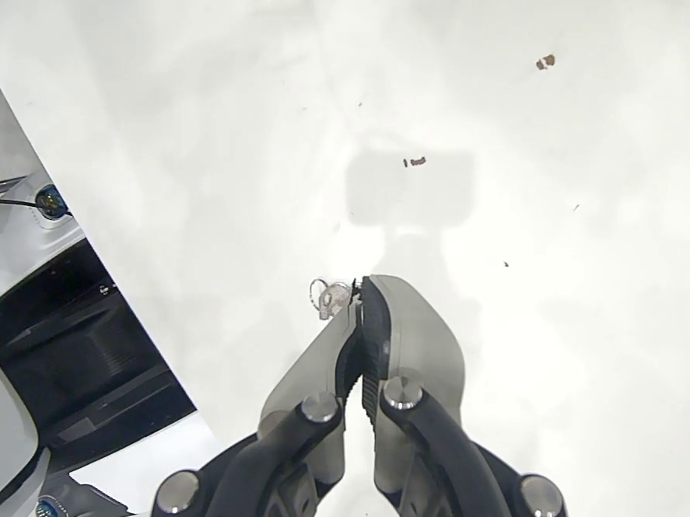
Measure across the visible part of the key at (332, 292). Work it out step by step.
Actual size ≈ 2.7 cm
Edges: (312, 304), (348, 284)
Apparent size = sqrt((348 - 312)^2 + (304 - 284)^2) = 41 px
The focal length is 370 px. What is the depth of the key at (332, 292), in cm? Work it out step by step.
Distance from the camera = focal length * actual size / apparent size = 370 * 2.7 / 41 = 24.4 cm
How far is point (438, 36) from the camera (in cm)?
19.1
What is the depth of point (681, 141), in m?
0.189
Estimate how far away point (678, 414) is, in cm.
22.7
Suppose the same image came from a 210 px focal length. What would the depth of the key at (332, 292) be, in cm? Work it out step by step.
Distance from the camera = focal length * actual size / apparent size = 210 * 2.7 / 41 = 13.8 cm
